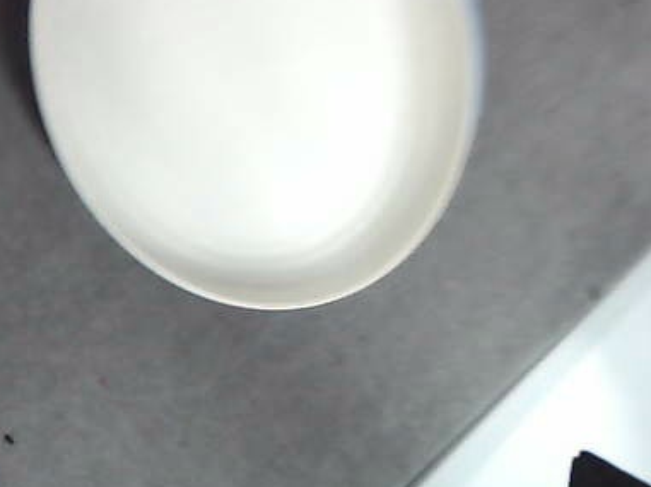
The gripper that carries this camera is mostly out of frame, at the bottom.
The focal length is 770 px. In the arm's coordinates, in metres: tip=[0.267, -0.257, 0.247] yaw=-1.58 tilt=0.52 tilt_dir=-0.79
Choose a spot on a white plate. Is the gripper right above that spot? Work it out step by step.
White plate: pixel (258, 86)
Where the gripper would land: (92, 364)
Offset right in the image: about 0.072 m
Offset up in the image: about 0.123 m
Image right, in the arm's axes = (cos(yaw), sin(yaw)) = (cos(-1.58), sin(-1.58)) = (-0.009, -1.000)
Image up, in the arm's axes = (-sin(yaw), cos(yaw)) = (1.000, -0.009)
Move = offset right * image right + offset up * image up = 0.072 * (-0.009, -1.000) + 0.123 * (1.000, -0.009) = (0.122, -0.073) m
Goal = tip + move = (0.267, -0.257) + (0.122, -0.073) = (0.389, -0.330) m
Length of the move = sqrt(0.122^2 + (-0.073)^2) = 0.142 m
Lined up (within 0.02 m)? 0.142 >= 0.02, so no
